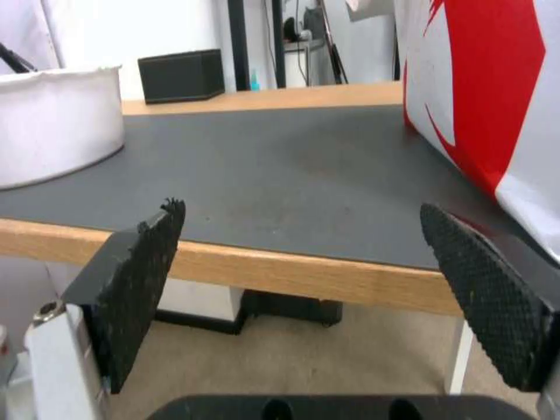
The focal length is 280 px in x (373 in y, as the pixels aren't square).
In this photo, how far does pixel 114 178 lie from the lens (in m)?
0.37

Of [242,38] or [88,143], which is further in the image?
[242,38]

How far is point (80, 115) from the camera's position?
373 mm

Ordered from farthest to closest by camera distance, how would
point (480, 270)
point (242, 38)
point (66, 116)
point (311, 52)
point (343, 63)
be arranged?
point (343, 63)
point (311, 52)
point (242, 38)
point (66, 116)
point (480, 270)

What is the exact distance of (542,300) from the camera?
0.07 meters

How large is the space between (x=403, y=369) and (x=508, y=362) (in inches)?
42.50

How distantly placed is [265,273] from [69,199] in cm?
25.6

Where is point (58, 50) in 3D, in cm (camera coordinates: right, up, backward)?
(-79.0, 42.1, -100.1)

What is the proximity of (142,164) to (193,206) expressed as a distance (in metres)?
0.17

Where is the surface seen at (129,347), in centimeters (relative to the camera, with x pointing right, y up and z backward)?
(-4.6, -3.1, -8.5)

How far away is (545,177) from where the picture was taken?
0.530 feet

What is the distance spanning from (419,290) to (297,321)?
42.47 inches

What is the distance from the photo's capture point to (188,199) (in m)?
0.30

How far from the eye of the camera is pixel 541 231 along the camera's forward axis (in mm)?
170

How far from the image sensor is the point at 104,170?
392 mm

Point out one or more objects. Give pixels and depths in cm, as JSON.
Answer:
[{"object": "bag", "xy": [483, 87], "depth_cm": 18.0}]

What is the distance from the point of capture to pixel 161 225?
0.359 feet

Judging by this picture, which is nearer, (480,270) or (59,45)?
(480,270)
